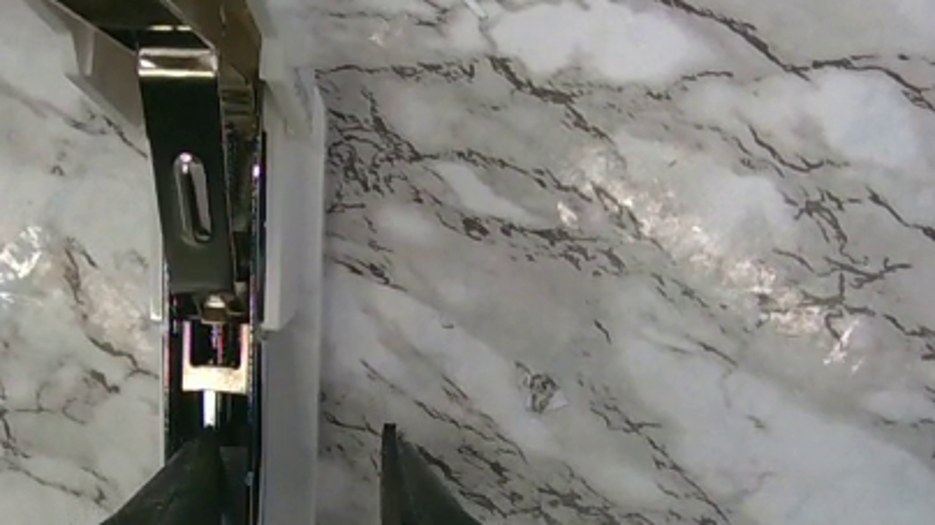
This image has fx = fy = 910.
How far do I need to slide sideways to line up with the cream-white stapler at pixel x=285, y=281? It comes to 2 mm to the left.
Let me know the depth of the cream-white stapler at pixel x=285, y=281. Looks like 146 mm.
